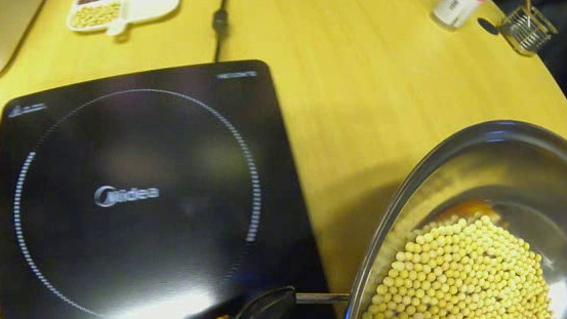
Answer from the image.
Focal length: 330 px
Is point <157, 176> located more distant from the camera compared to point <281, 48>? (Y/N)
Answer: N.
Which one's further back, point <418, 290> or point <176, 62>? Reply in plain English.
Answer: Between point <176, 62> and point <418, 290>, the one that lies farther from the camera is point <176, 62>.
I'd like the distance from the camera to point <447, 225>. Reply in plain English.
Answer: Point <447, 225> sits 19.4 centimetres from the camera.
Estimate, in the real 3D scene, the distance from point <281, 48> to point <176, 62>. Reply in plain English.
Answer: The Euclidean distance from point <281, 48> to point <176, 62> measures 12.4 centimetres.
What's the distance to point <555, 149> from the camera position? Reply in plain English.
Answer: Point <555, 149> has a depth from the camera of 15.6 centimetres.
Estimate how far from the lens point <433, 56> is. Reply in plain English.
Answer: The estimated depth of point <433, 56> from the camera is 42.9 centimetres.
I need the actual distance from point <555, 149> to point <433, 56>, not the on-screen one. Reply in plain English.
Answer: The segment joining point <555, 149> and point <433, 56> has a length of 32.2 centimetres.
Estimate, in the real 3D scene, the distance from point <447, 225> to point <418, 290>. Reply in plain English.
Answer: The segment joining point <447, 225> and point <418, 290> has a length of 5.4 centimetres.
